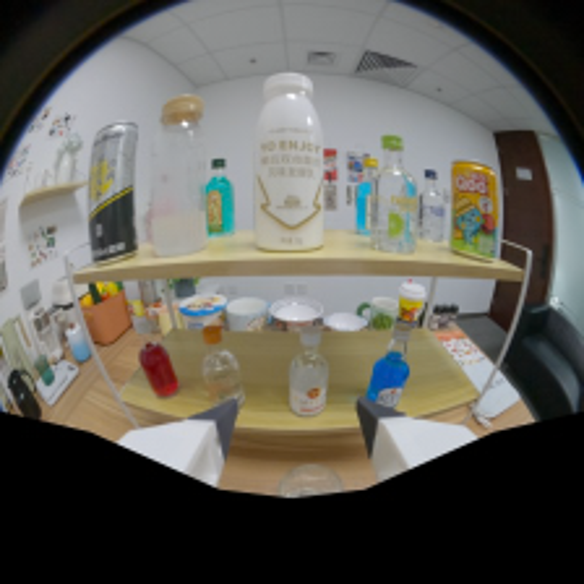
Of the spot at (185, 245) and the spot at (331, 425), the spot at (185, 245) is higher.
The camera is 204 millimeters above the shelf.
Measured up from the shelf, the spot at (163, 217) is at 203 millimeters.
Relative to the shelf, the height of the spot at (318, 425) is 0 millimeters.
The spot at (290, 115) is 271 millimeters above the shelf.
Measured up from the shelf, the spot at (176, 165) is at 244 millimeters.
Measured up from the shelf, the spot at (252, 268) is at 166 millimeters.
